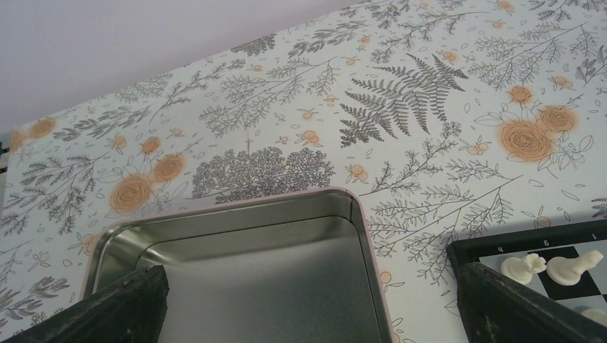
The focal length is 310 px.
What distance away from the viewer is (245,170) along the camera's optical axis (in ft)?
0.950

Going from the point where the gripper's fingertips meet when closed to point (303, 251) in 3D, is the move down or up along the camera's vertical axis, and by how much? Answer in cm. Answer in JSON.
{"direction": "down", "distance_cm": 2.9}

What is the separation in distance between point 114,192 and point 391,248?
257 millimetres

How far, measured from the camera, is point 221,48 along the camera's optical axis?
0.389m

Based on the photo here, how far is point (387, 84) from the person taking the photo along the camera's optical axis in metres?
0.324

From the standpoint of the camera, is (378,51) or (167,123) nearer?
(167,123)

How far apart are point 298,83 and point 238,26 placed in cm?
11.6

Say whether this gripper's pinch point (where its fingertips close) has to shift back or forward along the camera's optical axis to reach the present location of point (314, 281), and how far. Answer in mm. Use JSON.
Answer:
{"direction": "forward", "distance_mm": 138}

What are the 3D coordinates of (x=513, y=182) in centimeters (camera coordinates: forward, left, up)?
(25.6, -17.4, -1.0)

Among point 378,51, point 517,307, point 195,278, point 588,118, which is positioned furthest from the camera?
point 378,51

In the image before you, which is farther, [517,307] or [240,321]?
[240,321]

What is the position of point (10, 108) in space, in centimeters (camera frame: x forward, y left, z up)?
(34.6, 33.2, 7.0)

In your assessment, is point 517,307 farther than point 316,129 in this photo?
No

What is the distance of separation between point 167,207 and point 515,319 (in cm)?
27.0

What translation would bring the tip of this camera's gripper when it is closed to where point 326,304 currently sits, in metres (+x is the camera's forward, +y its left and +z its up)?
(0.129, -0.014, -0.063)

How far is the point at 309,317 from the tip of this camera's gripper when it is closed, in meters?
0.144

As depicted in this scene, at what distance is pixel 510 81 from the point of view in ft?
1.017

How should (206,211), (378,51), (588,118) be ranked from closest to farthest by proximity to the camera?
(206,211), (588,118), (378,51)

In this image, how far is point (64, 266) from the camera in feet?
0.851

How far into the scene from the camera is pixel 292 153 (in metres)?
0.293

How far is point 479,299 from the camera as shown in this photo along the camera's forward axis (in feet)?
0.269

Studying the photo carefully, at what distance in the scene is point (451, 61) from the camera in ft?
1.087

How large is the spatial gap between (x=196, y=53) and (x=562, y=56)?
0.408 meters

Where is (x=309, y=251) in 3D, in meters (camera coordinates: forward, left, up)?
(0.245, -0.004, -0.064)

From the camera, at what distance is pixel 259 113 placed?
32.3cm

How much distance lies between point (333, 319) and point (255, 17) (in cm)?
33.9
